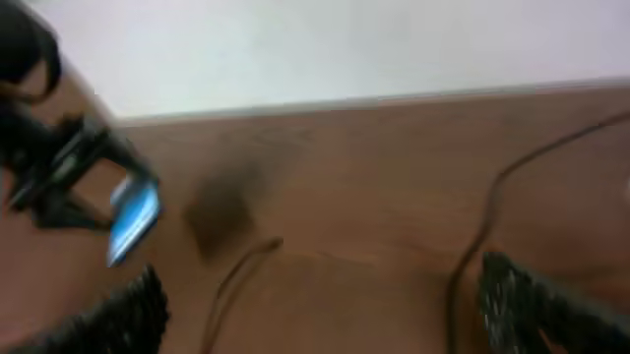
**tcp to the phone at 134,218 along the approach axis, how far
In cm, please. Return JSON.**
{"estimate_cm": 22.1}

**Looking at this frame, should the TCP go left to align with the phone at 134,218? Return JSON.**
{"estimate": true}

